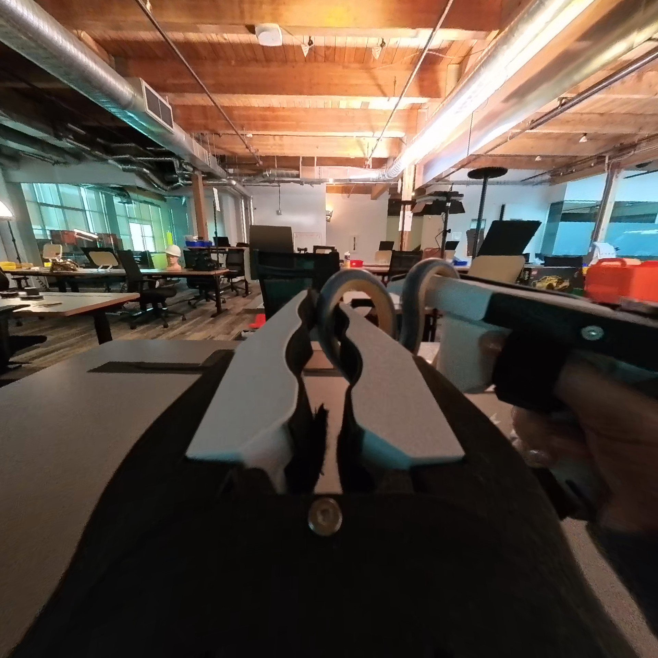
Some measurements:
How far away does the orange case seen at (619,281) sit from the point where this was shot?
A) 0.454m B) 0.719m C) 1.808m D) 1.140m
C)
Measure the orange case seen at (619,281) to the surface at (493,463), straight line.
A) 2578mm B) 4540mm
A)
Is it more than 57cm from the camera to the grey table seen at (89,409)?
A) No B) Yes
A)
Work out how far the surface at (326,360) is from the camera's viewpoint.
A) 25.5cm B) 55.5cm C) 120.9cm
B)
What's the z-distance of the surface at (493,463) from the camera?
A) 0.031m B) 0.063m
B)
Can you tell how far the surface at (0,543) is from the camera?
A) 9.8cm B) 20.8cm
B)
